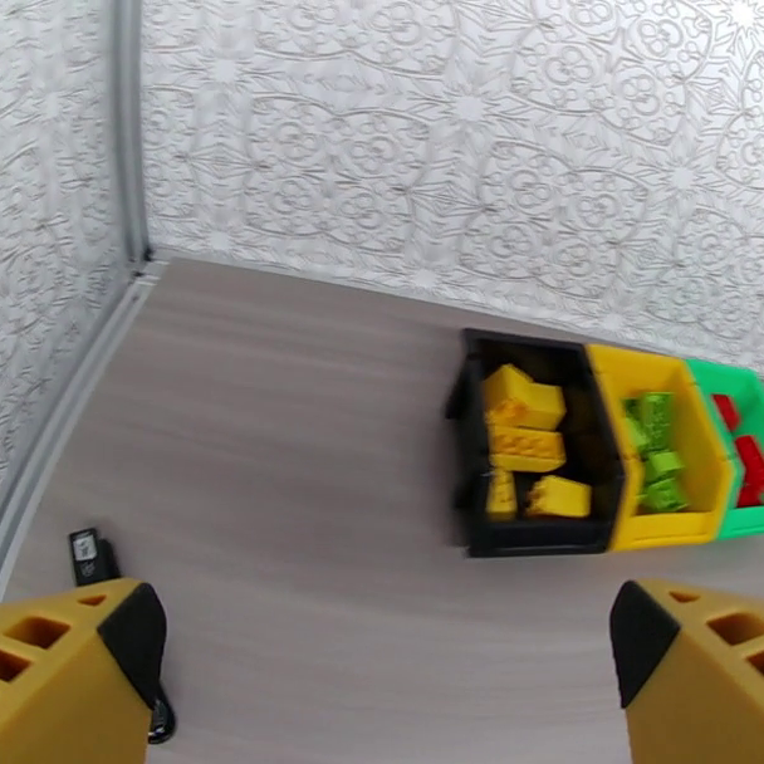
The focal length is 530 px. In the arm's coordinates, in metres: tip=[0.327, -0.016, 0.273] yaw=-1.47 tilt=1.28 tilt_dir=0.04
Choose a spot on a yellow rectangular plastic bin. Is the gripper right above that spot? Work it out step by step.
Yellow rectangular plastic bin: at (625, 372)
Spot straight below the gripper: (300, 735)
Gap right in the image ≈ 0.280 m
Gap up in the image ≈ 0.297 m
Image right, in the arm's axes = (cos(yaw), sin(yaw)) = (cos(-1.47), sin(-1.47)) = (0.101, -0.995)
Image up, in the arm's axes = (-sin(yaw), cos(yaw)) = (0.995, 0.101)
Move = gap right × image right + gap up × image up = 0.280 × (0.101, -0.995) + 0.297 × (0.995, 0.101) = (0.324, -0.249) m
Goal = tip + move = (0.327, -0.016) + (0.324, -0.249) = (0.651, -0.265) m
Distance to move = √(0.324² + (-0.249)²) = 0.409 m
Lined up (within 0.02 m)? 0.409 ≥ 0.02, so no
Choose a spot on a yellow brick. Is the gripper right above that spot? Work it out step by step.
Yellow brick: at (558, 496)
Spot straight below the gripper: (300, 735)
Gap right in the image ≈ 0.189 m
Gap up in the image ≈ 0.177 m
Image right, in the arm's axes = (cos(yaw), sin(yaw)) = (cos(-1.47), sin(-1.47)) = (0.101, -0.995)
Image up, in the arm's axes = (-sin(yaw), cos(yaw)) = (0.995, 0.101)
Move = gap right × image right + gap up × image up = 0.189 × (0.101, -0.995) + 0.177 × (0.995, 0.101) = (0.195, -0.170) m
Goal = tip + move = (0.327, -0.016) + (0.195, -0.170) = (0.522, -0.186) m
Distance to move = √(0.195² + (-0.170)²) = 0.259 m
Lined up (within 0.02 m)? 0.259 ≥ 0.02, so no
